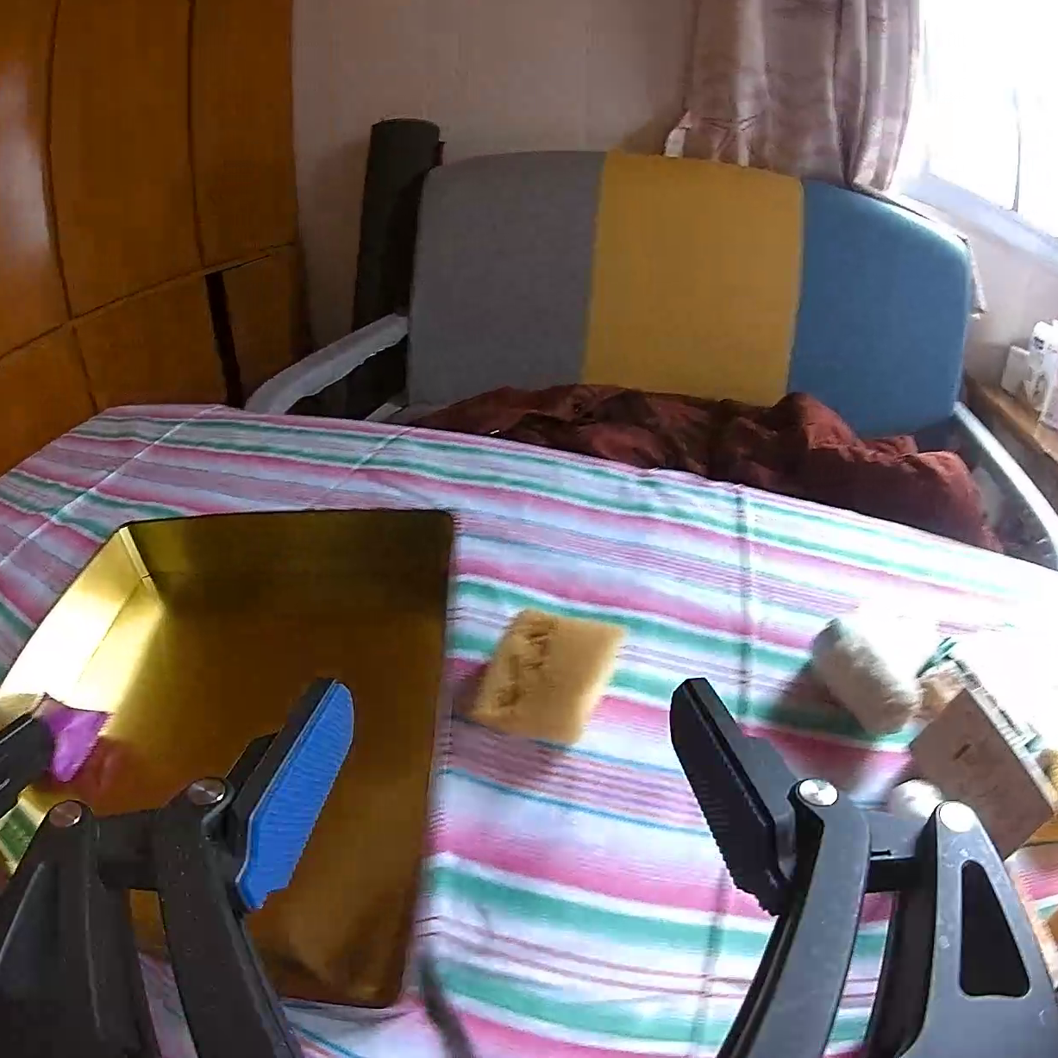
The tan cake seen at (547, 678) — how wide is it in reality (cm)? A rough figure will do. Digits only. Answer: 6
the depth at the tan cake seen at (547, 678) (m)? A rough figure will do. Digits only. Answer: 0.26
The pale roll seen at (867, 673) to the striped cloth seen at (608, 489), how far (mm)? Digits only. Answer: 272
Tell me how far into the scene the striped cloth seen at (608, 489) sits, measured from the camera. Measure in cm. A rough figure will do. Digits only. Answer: 46
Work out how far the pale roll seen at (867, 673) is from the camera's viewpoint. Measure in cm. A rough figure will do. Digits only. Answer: 24
